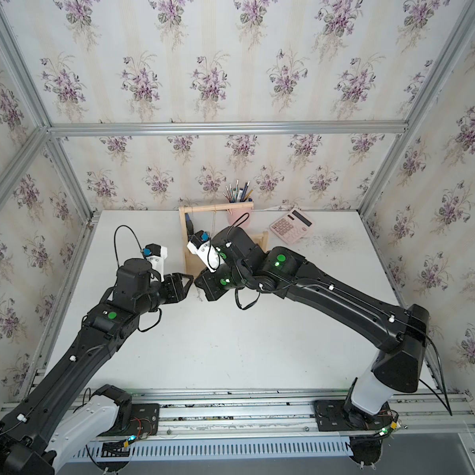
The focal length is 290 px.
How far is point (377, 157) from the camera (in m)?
1.072
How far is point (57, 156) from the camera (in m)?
1.009
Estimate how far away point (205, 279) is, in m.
0.613
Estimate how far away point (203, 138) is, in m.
1.024
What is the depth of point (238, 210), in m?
1.116
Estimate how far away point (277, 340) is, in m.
0.882
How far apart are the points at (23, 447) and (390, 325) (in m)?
0.537
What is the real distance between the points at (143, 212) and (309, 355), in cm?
84.4
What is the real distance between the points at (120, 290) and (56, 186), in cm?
69.5
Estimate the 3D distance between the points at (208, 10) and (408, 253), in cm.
98.3
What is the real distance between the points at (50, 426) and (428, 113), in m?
1.231
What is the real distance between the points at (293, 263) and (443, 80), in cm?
79.8
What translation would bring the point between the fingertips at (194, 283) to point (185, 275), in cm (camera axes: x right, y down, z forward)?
-2.2, -1.9, -0.2
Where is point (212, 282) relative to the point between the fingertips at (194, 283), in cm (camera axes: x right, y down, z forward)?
4.7, -1.4, -9.0
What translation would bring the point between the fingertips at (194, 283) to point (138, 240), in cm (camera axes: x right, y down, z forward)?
-12.9, -10.5, -3.2
